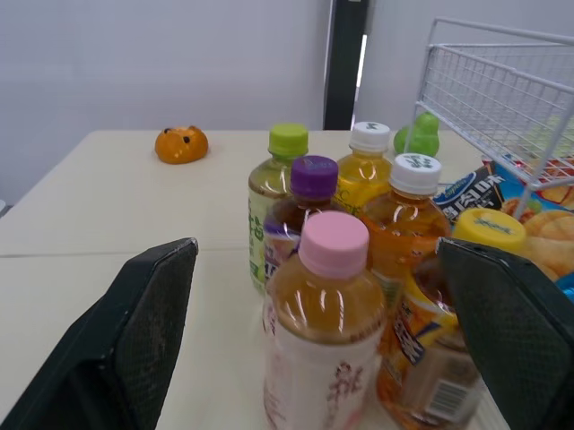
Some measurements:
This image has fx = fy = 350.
Which of the cap located at column 334, row 245 or the green toy located at column 425, row 143 does not have the other one to its right, from the camera's view? Return JSON.
=> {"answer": "the green toy"}
If the cap located at column 334, row 245 and the green toy located at column 425, row 143 were towed in a line straight toward the camera, would the cap located at column 334, row 245 be in front? Return JSON.
=> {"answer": "yes"}
In OpenGL-style texture coordinates with v = 0 at the bottom of the image, which has the greater v, the green toy located at column 425, row 143 or the pink-capped bottle located at column 327, row 309? Return JSON.
=> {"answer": "the green toy"}
If a robot asked for the item further left, in the camera's view, chose wrongly, which did it take, the pink-capped bottle located at column 327, row 309 or the green toy located at column 425, row 143? Return JSON.
=> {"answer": "the green toy"}
Sliding a ruler held flat across the picture from its bottom edge upward, which of the cap located at column 334, row 245 or the green toy located at column 425, row 143 does the ruler reach first? Return JSON.
=> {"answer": "the cap"}
